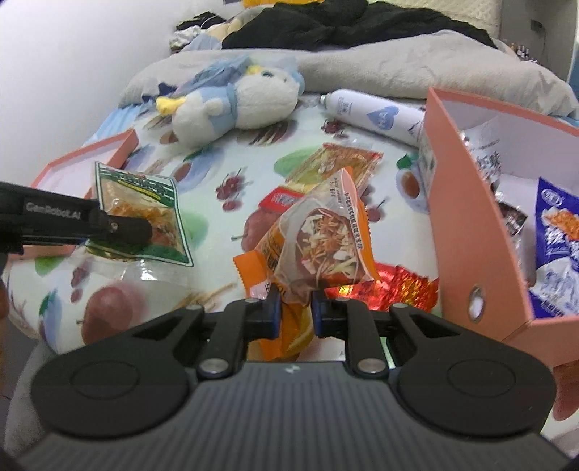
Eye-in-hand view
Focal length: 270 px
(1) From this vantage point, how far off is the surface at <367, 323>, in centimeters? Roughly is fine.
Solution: Roughly 8 centimeters.
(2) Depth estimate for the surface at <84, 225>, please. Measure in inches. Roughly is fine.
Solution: Roughly 4 inches.
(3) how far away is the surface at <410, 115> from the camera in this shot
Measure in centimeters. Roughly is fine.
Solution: Roughly 35 centimeters.
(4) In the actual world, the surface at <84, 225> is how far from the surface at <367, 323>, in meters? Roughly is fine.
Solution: Roughly 0.14 meters.
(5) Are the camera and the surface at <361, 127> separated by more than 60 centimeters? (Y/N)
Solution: N.
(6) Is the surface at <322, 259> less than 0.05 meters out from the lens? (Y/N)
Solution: N.
